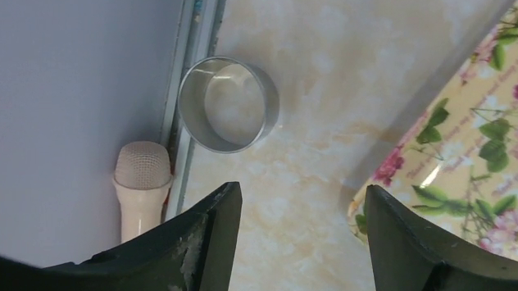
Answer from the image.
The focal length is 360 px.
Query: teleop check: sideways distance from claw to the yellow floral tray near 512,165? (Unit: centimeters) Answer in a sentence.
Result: The sideways correction needed to align the end effector with the yellow floral tray near 512,165 is 14.6 centimeters to the right.
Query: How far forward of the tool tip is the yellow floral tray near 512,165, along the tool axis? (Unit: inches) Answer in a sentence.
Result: Only counting the approach direction, the yellow floral tray near 512,165 is forward of the fingertip plane by 2.6 inches.
